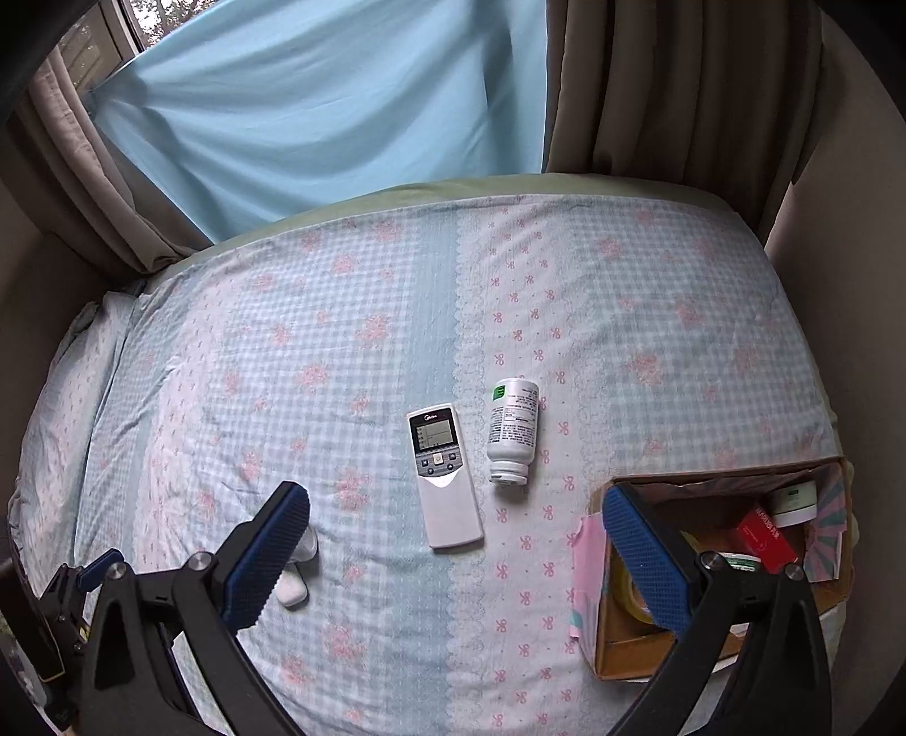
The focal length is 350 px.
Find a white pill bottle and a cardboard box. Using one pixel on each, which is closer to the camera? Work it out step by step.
White pill bottle: pixel (512, 432), depth ≈ 33.7 cm
Cardboard box: pixel (614, 639), depth ≈ 25.4 cm
Comparison: 25.4 < 33.7
Closer to the camera: cardboard box
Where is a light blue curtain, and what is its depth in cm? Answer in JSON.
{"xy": [317, 114], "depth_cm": 60.8}
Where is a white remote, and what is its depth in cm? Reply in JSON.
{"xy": [443, 474], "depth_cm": 35.9}
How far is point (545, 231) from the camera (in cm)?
49.4
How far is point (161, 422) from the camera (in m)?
0.48
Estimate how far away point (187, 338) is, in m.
0.56
